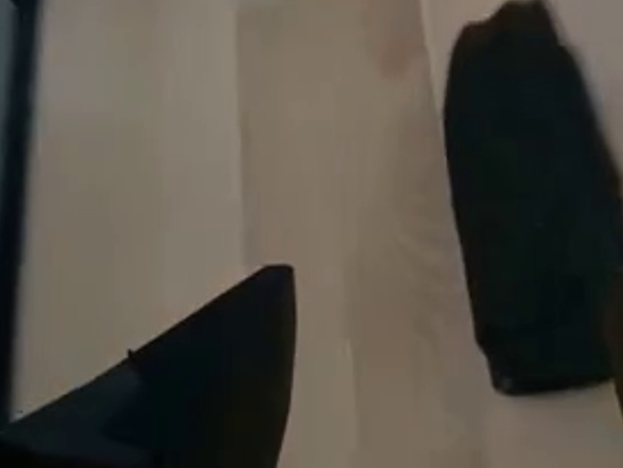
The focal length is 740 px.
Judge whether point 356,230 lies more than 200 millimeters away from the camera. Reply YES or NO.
YES
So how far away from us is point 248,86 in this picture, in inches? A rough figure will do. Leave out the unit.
13
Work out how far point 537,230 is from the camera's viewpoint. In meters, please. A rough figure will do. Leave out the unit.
0.24
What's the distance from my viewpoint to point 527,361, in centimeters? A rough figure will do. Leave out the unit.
24
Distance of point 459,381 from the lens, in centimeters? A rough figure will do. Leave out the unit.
25
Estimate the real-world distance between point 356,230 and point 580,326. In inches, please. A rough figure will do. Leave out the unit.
4
